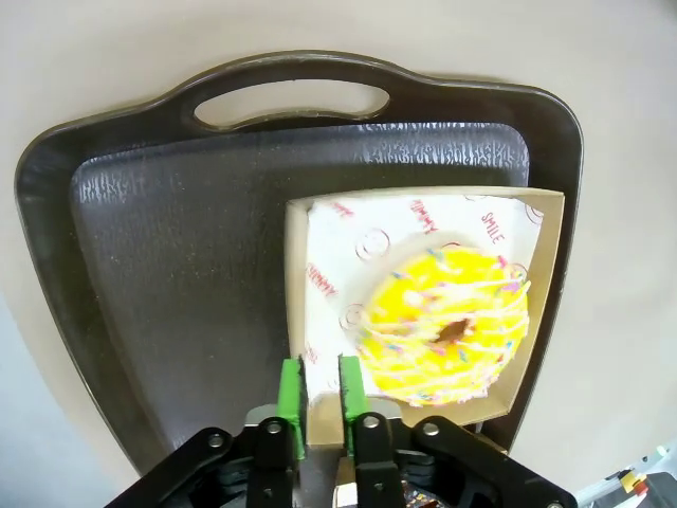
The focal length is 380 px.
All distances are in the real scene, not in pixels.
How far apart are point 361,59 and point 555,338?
241 mm

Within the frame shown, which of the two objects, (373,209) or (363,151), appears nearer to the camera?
(373,209)

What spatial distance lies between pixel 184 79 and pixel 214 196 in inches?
2.36

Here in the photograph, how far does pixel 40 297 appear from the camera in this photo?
19.6 cm

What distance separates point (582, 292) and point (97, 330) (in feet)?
1.080

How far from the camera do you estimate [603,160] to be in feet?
0.650

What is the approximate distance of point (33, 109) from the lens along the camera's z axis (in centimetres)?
15.0

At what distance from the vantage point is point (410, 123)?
17.8 centimetres

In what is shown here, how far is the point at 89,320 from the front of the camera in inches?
7.71

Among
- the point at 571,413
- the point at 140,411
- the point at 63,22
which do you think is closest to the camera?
the point at 63,22

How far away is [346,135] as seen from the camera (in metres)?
0.178

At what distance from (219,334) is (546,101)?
216mm

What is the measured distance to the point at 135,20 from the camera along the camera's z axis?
143 millimetres

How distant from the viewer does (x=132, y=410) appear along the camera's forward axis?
0.232m

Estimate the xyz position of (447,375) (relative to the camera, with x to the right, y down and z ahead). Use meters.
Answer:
(0.062, 0.061, 0.194)

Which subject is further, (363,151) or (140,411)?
(140,411)

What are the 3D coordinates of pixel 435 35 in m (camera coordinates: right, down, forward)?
(0.051, -0.112, 0.163)

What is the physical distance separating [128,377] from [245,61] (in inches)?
8.15

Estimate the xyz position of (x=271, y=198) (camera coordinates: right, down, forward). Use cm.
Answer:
(-3.0, -3.1, 18.6)

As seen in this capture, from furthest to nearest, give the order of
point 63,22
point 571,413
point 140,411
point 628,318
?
point 571,413, point 628,318, point 140,411, point 63,22

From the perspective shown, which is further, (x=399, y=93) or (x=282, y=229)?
(x=282, y=229)

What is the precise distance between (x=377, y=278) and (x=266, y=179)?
0.236ft

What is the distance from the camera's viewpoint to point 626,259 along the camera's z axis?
23.3cm
